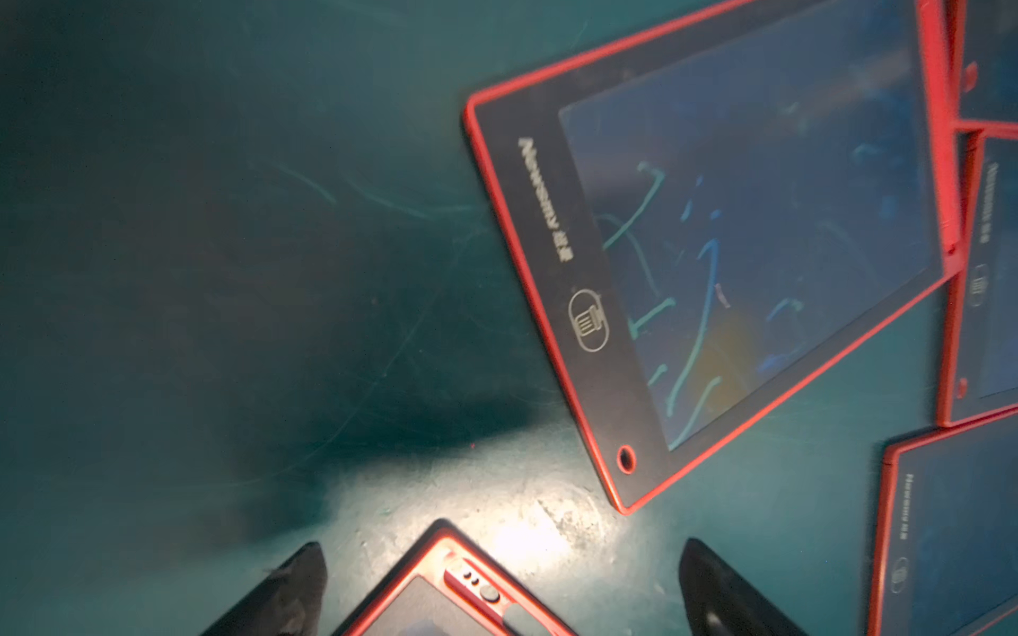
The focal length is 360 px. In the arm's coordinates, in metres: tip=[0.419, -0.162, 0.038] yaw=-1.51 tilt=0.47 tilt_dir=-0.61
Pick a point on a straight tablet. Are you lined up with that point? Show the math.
Straight tablet: pixel (719, 186)
Going straight down, the gripper lands at: (480, 492)
Error right in the picture ~ 0.092 m
Error up in the picture ~ 0.100 m
Picture right, in the arm's axes = (cos(yaw), sin(yaw)) = (cos(-1.51), sin(-1.51)) = (0.061, -0.998)
Picture up, in the arm's axes = (-sin(yaw), cos(yaw)) = (0.998, 0.061)
Move = error right * picture right + error up * picture up = 0.092 * (0.061, -0.998) + 0.100 * (0.998, 0.061) = (0.105, -0.086) m
Target = tip + move = (0.419, -0.162) + (0.105, -0.086) = (0.524, -0.248) m
Length of the move = sqrt(0.105**2 + (-0.086)**2) = 0.136 m
Lined up (within 0.02 m)? 0.136 >= 0.02, so no
